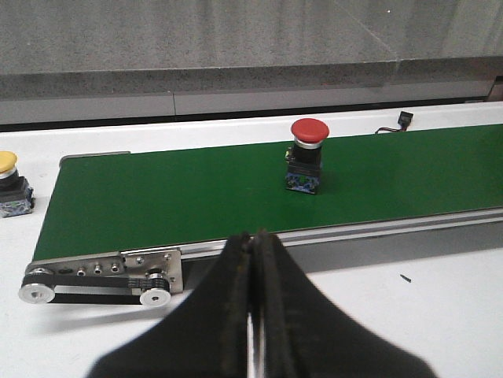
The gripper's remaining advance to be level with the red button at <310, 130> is 11.3 inches.
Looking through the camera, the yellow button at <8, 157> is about 17.5 inches away.
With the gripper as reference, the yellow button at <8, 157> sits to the left.
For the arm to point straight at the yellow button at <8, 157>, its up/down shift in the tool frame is 2.7 inches down.
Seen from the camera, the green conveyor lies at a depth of 15.9 inches.
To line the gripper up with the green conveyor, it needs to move 5.4 inches left.
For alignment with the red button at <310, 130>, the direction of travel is right.
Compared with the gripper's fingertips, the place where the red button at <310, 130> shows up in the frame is higher.
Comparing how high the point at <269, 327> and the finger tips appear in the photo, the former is lower.
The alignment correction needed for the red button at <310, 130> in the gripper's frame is 2.5 inches right and 1.0 inches down.
